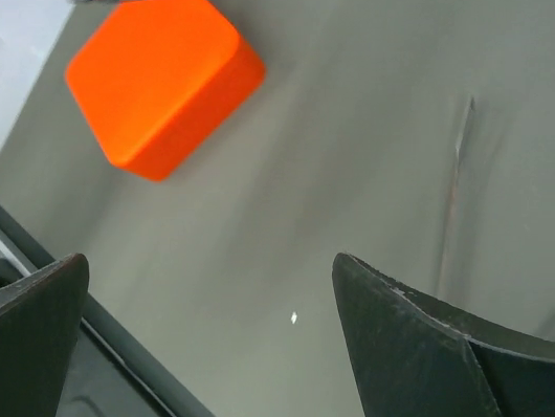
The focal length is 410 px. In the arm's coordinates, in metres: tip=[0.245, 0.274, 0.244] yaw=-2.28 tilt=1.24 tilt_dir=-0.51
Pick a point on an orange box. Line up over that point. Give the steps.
Orange box: at (164, 70)
Where the gripper would land: (348, 305)
Offset right in the image ≈ -0.145 m
Offset up in the image ≈ 0.232 m
Image right, in the arm's axes = (cos(yaw), sin(yaw)) = (cos(-2.28), sin(-2.28)) = (-0.651, -0.759)
Image up, in the arm's axes = (-sin(yaw), cos(yaw)) = (0.759, -0.651)
Move = offset right * image right + offset up * image up = -0.145 * (-0.651, -0.759) + 0.232 * (0.759, -0.651) = (0.270, -0.041) m
New position = tip + move = (0.245, 0.274) + (0.270, -0.041) = (0.515, 0.233) m
Distance to move = sqrt(0.270^2 + (-0.041)^2) = 0.273 m
Lined up before moving (within 0.02 m)? 0.273 >= 0.02, so no
